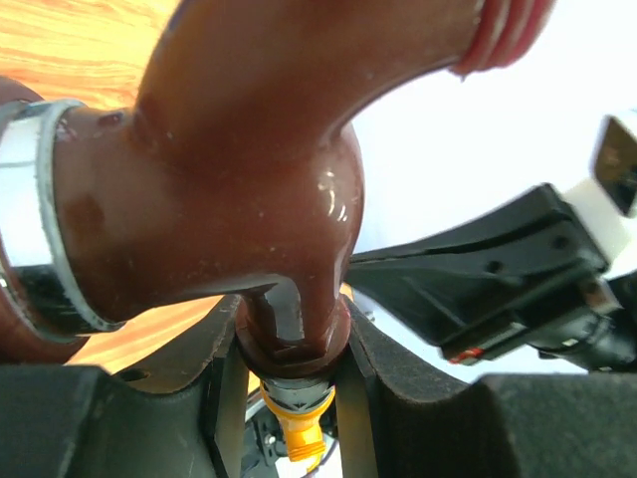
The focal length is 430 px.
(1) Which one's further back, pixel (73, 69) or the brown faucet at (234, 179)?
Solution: Pixel (73, 69), I'd say.
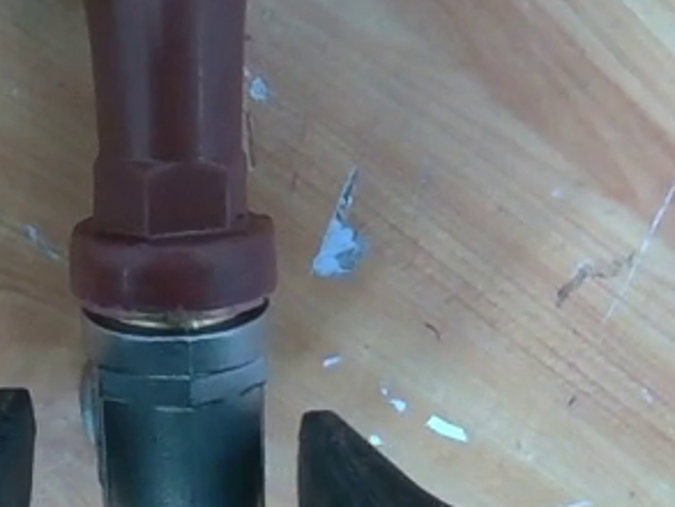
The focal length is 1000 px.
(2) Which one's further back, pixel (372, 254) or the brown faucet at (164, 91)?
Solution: Pixel (372, 254), I'd say.
